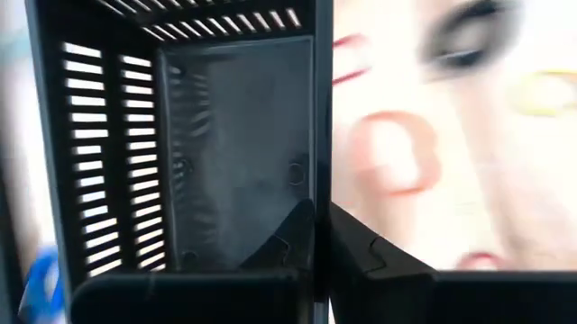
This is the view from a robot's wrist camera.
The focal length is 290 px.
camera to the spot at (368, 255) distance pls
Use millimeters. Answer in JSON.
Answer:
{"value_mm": 65}
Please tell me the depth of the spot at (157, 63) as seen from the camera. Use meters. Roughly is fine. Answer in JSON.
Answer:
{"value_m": 0.16}
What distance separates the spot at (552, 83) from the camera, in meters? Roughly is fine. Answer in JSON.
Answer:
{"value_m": 0.19}
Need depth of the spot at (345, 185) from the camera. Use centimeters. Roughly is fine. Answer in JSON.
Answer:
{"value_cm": 21}
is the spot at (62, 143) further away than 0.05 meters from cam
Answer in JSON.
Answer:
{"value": true}
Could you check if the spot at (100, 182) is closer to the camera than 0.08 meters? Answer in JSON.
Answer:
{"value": false}
